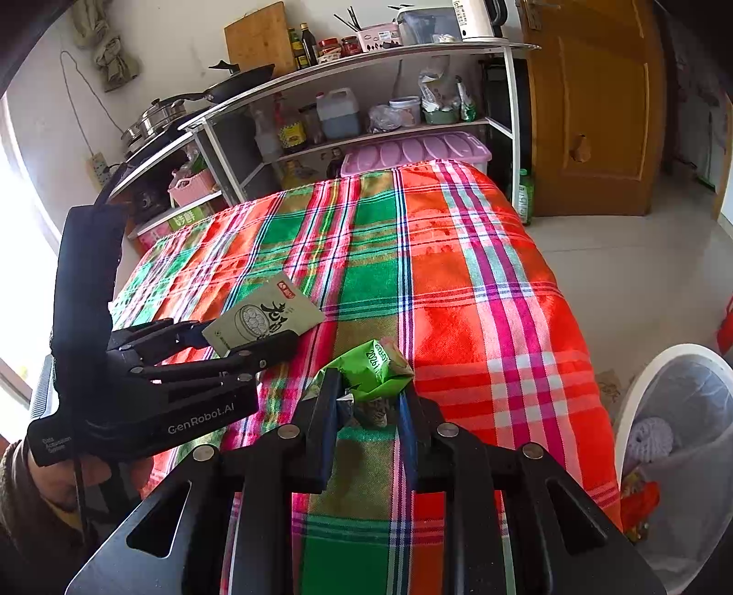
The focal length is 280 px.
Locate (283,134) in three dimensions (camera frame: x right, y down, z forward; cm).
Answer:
(-32.8, -70.9, 95.9)

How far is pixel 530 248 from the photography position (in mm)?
195

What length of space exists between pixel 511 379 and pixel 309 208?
0.281 m

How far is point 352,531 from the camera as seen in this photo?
0.102 meters

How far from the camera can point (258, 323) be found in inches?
6.95

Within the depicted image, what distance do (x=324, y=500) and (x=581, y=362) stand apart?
15.9 cm

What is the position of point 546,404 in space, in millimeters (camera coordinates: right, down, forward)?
(93, 49, 116)

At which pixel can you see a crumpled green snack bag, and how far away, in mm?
(376, 371), 108 mm

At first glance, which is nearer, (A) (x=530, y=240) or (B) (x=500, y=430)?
(B) (x=500, y=430)

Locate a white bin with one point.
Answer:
[678, 440]

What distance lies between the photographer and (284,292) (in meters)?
0.191

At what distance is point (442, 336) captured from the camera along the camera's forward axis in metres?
0.159

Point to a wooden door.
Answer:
(591, 105)

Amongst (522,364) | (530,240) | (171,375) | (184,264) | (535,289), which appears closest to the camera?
(171,375)

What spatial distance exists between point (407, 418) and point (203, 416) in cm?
8.0

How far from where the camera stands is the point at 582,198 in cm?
86.3

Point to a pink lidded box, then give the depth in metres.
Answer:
[412,151], 0.891 metres

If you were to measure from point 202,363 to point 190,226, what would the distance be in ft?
1.323

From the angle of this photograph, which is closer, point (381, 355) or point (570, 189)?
point (381, 355)

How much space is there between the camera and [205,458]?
2.42 inches

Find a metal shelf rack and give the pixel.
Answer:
[367,96]

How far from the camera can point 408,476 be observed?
0.072 m
